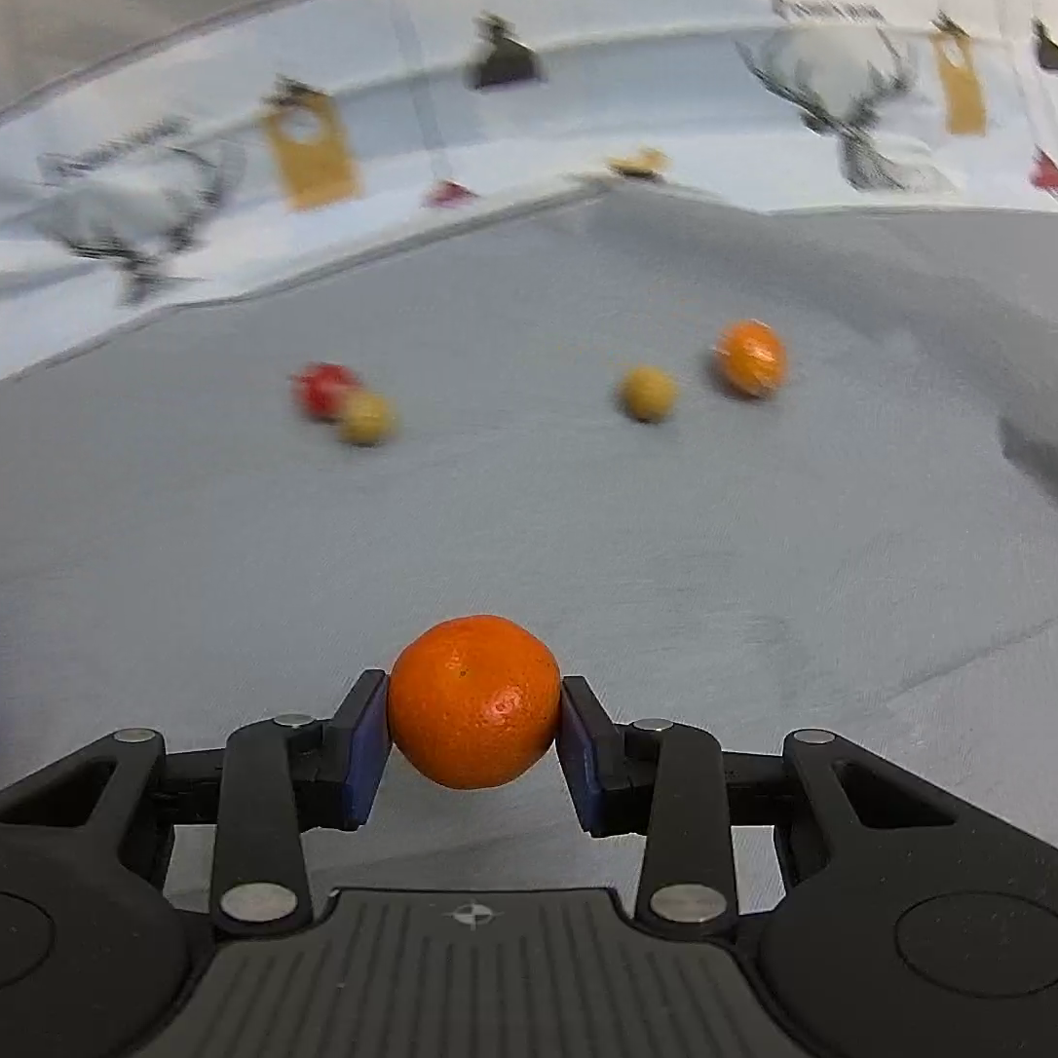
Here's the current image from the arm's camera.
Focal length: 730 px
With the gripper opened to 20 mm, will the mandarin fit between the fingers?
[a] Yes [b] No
b

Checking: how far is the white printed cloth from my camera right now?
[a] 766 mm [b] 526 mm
b

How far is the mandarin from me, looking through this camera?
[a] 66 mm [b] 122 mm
b

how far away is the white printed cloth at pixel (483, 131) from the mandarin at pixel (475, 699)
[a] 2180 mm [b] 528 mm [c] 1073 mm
b

